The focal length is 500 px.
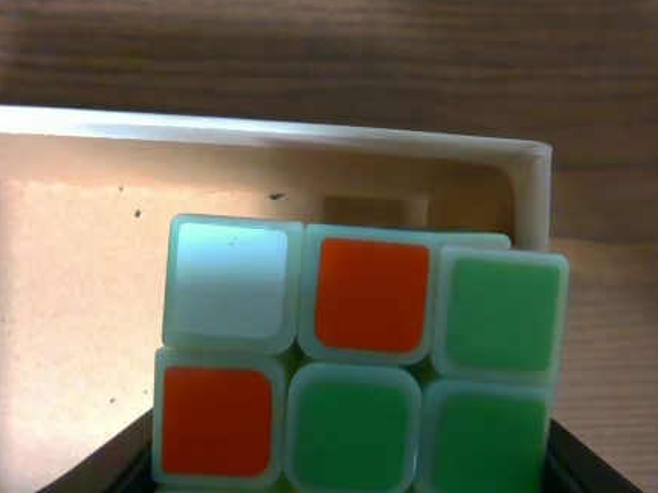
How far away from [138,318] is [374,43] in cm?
14.1

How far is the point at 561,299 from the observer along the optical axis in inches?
2.84

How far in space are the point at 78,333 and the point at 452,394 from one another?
0.547ft

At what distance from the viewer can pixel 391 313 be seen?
0.072 m

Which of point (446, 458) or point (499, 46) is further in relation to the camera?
point (499, 46)

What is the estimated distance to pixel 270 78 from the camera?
0.639ft

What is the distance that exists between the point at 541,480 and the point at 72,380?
0.178 meters

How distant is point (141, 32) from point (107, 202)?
6.7cm

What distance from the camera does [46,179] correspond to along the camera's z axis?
0.615 ft

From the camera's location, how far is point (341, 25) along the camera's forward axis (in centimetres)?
19.5

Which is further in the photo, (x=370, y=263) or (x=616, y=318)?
(x=616, y=318)

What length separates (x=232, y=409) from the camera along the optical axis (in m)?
0.072

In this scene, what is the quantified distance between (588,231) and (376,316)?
0.159 metres

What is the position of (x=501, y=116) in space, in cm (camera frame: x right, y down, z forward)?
(6.9, -5.2, 19.6)

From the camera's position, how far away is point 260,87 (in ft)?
0.639

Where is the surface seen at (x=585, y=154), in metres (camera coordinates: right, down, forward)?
(0.103, -0.037, 0.196)

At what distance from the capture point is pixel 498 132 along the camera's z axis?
19.5 cm

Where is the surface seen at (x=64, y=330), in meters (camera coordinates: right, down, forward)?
(-0.101, 0.032, 0.193)

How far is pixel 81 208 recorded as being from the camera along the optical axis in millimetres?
192

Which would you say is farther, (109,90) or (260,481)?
(109,90)

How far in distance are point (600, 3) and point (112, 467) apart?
22.9 centimetres
